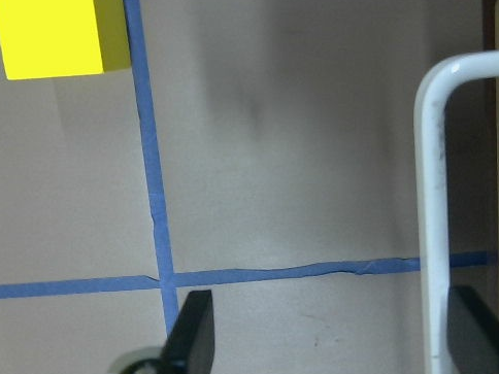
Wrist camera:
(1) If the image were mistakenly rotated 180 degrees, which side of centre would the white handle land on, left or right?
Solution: left
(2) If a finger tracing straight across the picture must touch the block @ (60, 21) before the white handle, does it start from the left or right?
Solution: left
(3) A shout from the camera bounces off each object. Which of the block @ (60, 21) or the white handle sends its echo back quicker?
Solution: the white handle
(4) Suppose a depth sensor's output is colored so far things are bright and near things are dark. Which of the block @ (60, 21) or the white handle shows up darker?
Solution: the white handle
